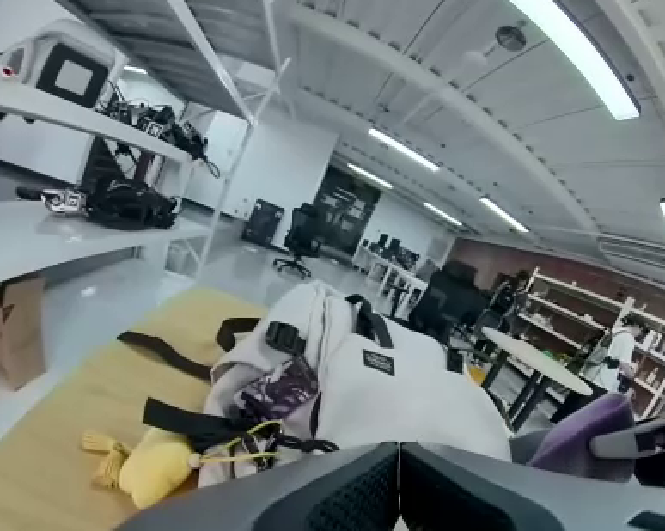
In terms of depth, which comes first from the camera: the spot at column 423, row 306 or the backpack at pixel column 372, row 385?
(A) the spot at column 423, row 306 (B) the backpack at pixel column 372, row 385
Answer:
B
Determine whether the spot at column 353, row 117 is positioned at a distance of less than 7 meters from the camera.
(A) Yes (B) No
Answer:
A
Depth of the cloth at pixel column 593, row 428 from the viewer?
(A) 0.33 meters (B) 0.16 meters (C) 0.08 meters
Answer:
B
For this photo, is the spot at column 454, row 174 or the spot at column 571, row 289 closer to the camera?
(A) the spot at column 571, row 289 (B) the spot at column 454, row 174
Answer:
A
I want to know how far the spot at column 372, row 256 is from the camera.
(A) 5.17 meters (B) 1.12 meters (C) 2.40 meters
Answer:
A
